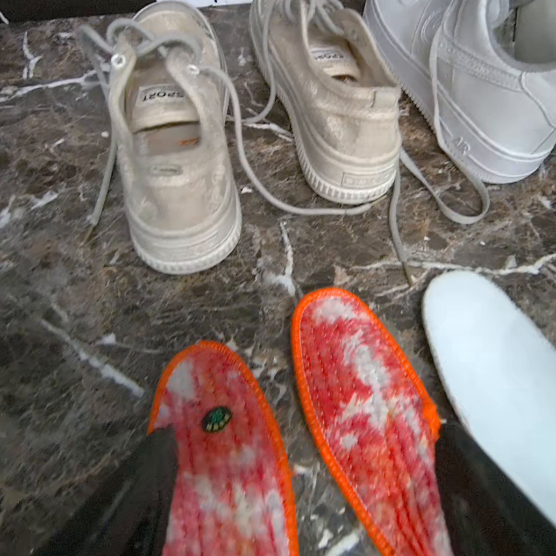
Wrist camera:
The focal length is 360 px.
**Which direction, left or right, would a camera pan that heads toward the white shoe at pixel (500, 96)?**
Right

**After a horizontal mirror of the image, is the grey tongue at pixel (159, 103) found to the left or right of the white shoe?**
Right

**Of right or left, which half of the picture lacks the grey tongue?**
Right

